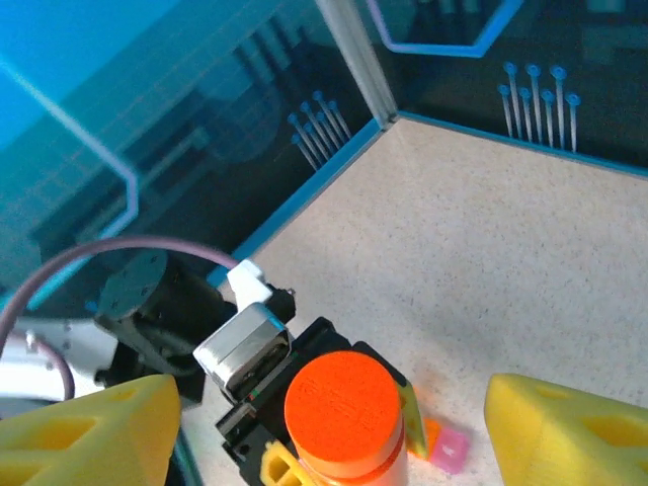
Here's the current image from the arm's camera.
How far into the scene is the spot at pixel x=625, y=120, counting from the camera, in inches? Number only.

19.9

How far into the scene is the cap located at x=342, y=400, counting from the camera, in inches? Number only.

6.6

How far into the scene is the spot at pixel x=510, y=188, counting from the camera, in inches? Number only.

23.8

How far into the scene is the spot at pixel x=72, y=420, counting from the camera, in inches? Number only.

2.7

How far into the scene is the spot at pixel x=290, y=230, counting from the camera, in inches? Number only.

31.7

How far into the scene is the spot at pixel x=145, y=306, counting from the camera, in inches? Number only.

9.6

